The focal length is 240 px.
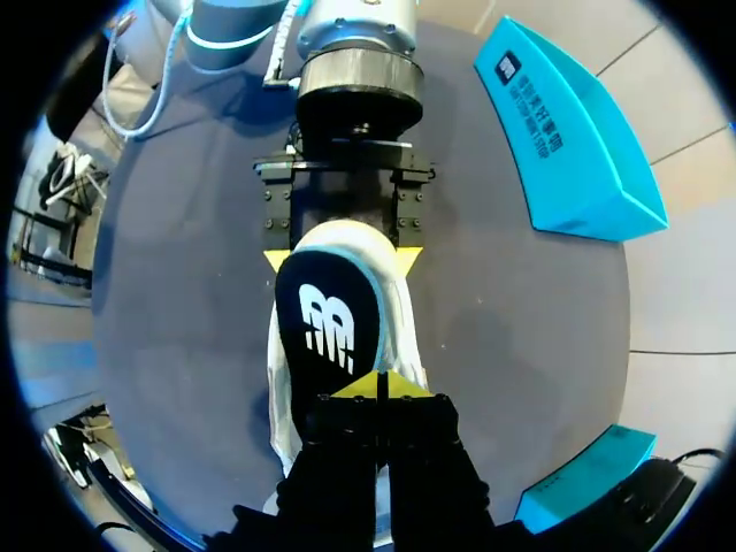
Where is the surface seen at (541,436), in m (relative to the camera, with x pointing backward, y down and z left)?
(-0.241, 0.220, -0.225)

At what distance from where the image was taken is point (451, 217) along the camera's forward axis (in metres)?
0.246

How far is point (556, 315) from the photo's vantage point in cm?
26.1

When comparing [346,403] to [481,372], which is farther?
[481,372]

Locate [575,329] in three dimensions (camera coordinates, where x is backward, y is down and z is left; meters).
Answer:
(-0.267, 0.068, -0.278)

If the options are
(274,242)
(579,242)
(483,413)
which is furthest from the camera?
(579,242)

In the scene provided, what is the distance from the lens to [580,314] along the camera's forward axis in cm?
27.2

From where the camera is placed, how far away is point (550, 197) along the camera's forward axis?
0.747 feet

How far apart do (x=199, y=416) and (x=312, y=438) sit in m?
0.226

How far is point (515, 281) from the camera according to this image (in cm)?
25.3

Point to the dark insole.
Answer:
(328, 328)

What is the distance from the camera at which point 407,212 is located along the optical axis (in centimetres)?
17.6

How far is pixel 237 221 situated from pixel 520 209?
0.330 metres

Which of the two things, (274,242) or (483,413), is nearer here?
(274,242)

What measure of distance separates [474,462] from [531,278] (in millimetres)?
239

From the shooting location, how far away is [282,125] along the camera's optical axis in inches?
8.80

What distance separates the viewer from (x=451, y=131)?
10.32 inches

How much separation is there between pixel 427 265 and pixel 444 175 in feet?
0.359
